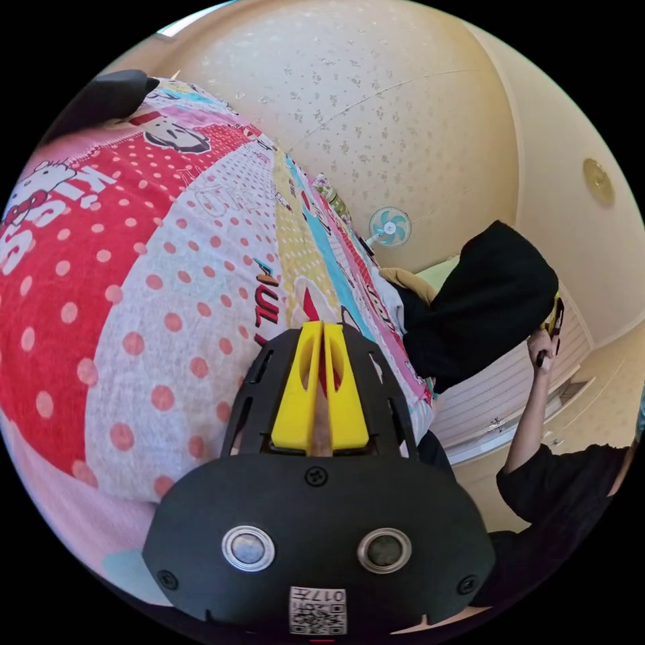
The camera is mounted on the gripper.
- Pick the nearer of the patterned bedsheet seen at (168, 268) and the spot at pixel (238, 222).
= patterned bedsheet seen at (168, 268)
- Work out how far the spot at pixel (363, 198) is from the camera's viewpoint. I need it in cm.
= 158.0
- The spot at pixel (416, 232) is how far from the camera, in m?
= 2.040
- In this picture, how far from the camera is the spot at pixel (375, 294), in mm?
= 800
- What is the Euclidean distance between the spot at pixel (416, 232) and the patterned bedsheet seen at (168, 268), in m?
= 2.588
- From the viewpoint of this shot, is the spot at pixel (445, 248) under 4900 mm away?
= Yes.
